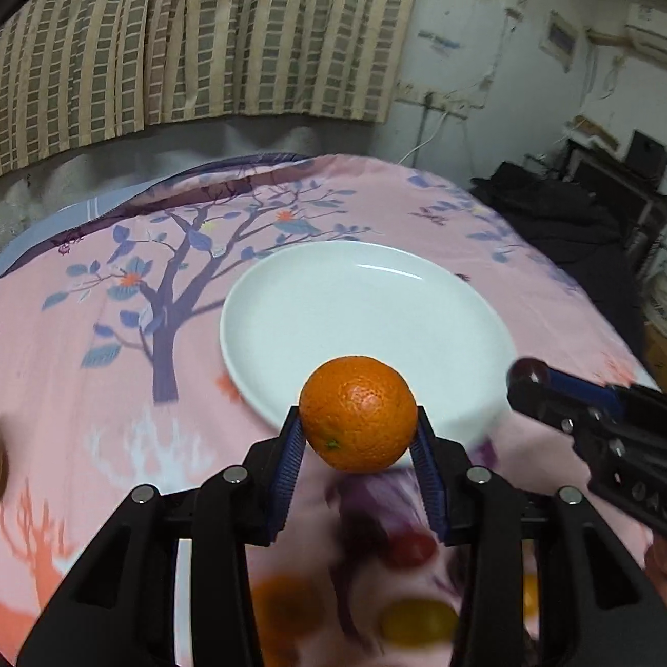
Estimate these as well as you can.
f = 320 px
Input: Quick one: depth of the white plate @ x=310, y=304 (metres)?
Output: Close to 0.29 metres.
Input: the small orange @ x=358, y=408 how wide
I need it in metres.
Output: Around 0.05 metres across.
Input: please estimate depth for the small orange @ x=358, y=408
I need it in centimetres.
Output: Depth: 11 centimetres.
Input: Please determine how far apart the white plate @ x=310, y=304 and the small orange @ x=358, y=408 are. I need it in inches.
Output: Close to 8 inches.
